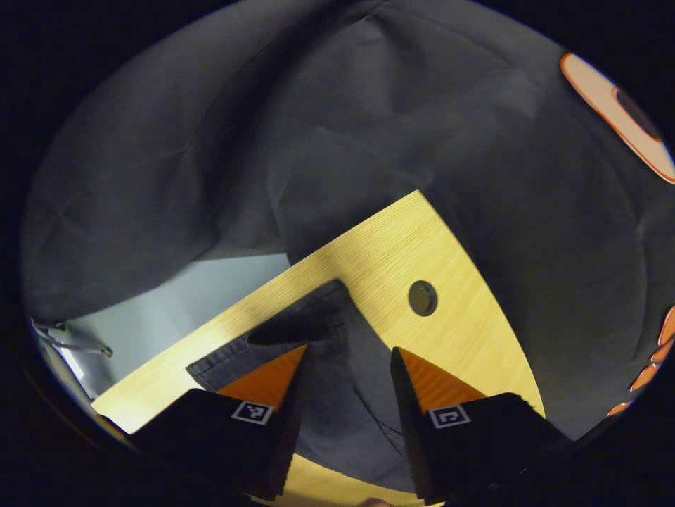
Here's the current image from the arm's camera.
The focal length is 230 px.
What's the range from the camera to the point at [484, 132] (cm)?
~24.9 cm
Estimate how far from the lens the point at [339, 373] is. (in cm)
~22.0 cm
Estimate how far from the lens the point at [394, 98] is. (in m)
~0.314 m
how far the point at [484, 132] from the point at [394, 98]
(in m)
~0.178 m
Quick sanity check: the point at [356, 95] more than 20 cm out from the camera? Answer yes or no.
yes
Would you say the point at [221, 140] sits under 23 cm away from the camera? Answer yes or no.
no
